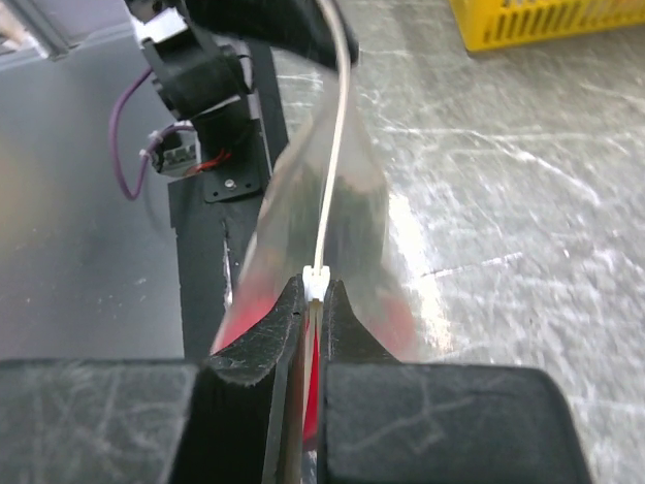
What's the range from the camera to point (466,23)?
Estimated at 495 mm.
How far are point (466,23) and point (504,321) from each other?
Best guess: 367 mm.
Is point (535,30) or is point (51,93) the farther one from the camera?
Point (51,93) is farther.
What's the additional depth of point (461,190) compared with point (504,321)?
Just about 65 mm.
Let me know the depth of point (197,102).
403 mm from the camera.
What distance separates point (593,175) from the camera?
About 430 mm from the camera.
